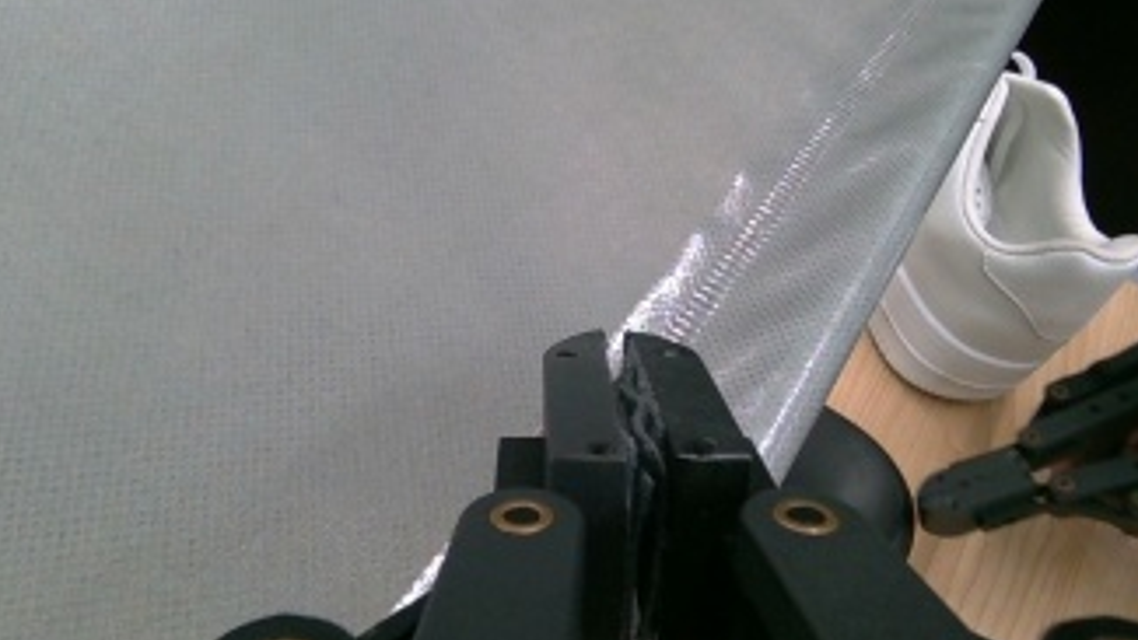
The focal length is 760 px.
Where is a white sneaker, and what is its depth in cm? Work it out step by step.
Location: (1010, 274)
Edge pixels: (947, 397), (1078, 154)
Size in the image = √((1078 − 947)² + (397 − 154)²) = 276 px
Actual size ≈ 12.9 cm
Depth = focal length × actual size ÷ size in the image = 760 × 12.9 ÷ 276 = 35.5 cm
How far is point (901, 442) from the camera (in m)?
0.371
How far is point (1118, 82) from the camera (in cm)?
59.4
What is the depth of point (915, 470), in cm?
36.6
